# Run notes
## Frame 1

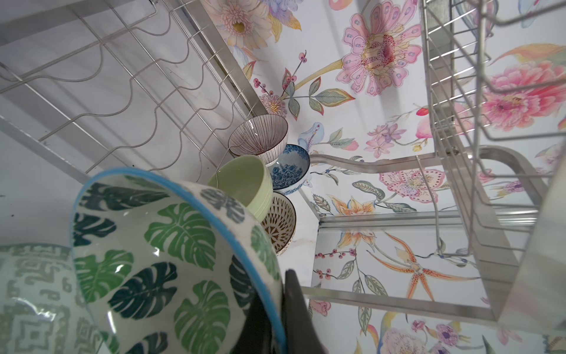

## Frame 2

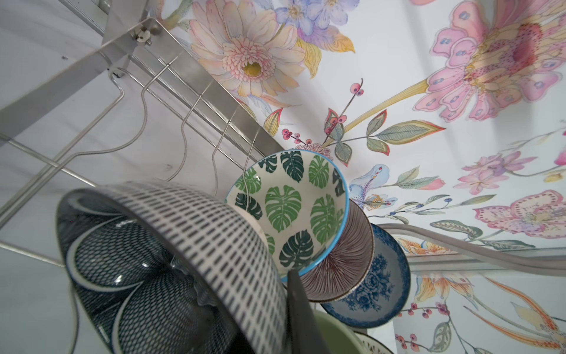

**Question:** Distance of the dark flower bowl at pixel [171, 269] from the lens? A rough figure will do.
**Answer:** The depth is 125 mm.

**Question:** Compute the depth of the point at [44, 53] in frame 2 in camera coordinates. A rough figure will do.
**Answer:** Somewhere near 158 mm.

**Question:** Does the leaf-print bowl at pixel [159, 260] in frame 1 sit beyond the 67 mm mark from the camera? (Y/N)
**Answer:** Y

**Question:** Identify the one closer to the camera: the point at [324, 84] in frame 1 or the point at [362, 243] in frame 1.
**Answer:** The closer one is the point at [324, 84] in frame 1.

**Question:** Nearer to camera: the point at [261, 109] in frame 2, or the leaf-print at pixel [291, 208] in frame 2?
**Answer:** The closer one is the leaf-print at pixel [291, 208] in frame 2.

